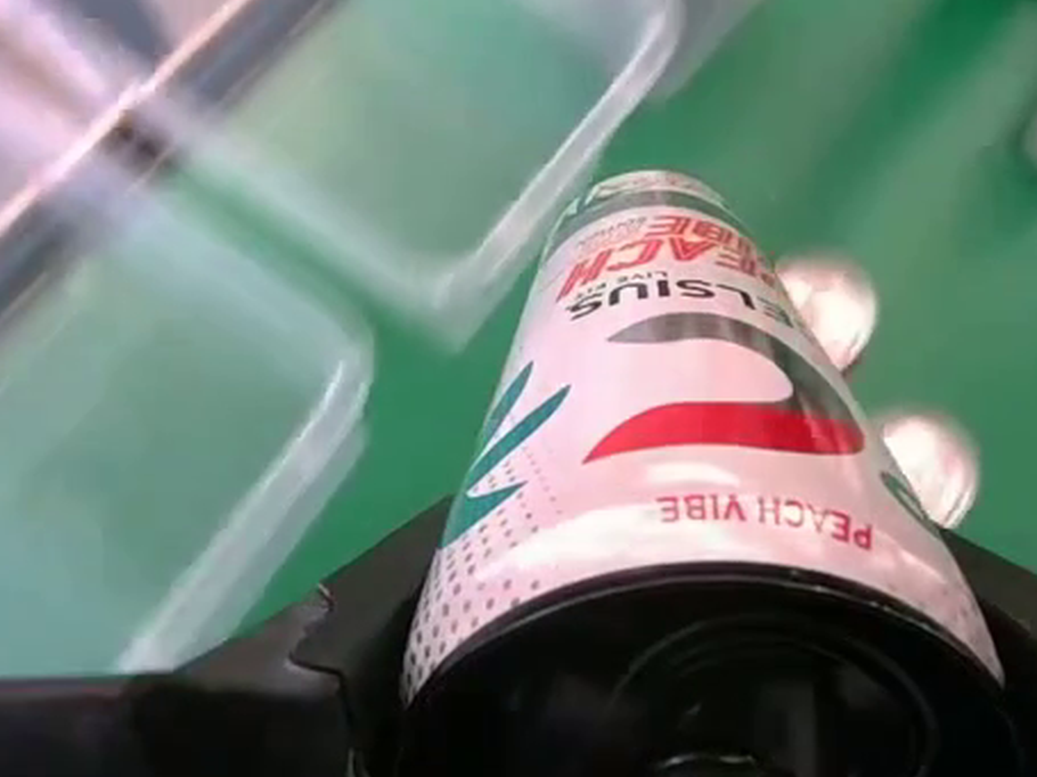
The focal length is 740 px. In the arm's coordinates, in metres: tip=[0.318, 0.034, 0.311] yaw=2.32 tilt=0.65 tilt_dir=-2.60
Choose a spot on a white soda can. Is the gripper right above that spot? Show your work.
White soda can: pixel (696, 415)
Spot straight below the gripper: (666, 527)
Error right in the image ≈ -0.005 m, ignoring height (the point only appears right of the landing spot because of the viewpoint)
Error up in the image ≈ 0.008 m
Image right, in the arm's axes = (cos(yaw), sin(yaw)) = (cos(2.32), sin(2.32)) = (-0.681, 0.732)
Image up, in the arm's axes = (-sin(yaw), cos(yaw)) = (-0.732, -0.681)
Move = error right * image right + error up * image up = -0.005 * (-0.681, 0.732) + 0.008 * (-0.732, -0.681) = (-0.002, -0.009) m
New position = tip + move = (0.318, 0.034) + (-0.002, -0.009) = (0.316, 0.025) m
Length of the move = sqrt((-0.002)^2 + (-0.009)^2) = 0.009 m
Lined up (within 0.02 m)? 0.009 < 0.02, so yes
